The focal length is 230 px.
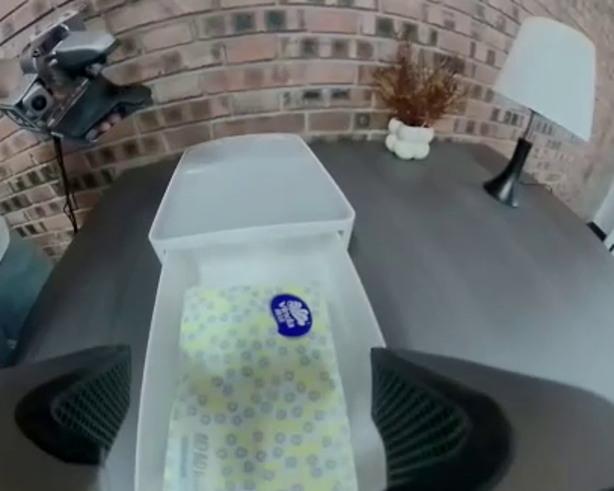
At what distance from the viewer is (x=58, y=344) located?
0.155 meters

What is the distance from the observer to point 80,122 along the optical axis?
152mm

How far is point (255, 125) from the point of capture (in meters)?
0.521

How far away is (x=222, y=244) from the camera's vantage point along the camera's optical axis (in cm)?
21.3

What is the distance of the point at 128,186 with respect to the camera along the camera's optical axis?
410 millimetres

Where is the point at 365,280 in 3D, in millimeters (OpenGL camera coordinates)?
(71, -42, -279)

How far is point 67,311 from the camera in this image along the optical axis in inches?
7.32

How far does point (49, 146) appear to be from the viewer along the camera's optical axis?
33.4cm

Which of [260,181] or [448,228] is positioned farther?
[448,228]

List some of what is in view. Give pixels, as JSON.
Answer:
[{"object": "yellow dotted tissue pack", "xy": [257, 402]}]

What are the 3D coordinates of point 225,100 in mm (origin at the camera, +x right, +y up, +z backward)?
(-175, 346, -456)

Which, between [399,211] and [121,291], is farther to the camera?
[399,211]

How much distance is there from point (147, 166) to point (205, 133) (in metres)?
0.183

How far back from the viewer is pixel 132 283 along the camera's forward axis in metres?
0.234

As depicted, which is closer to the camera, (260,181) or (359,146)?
(260,181)

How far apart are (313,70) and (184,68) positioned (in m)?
0.295

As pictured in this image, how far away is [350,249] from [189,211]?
212 millimetres

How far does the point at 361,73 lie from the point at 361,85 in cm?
3.0
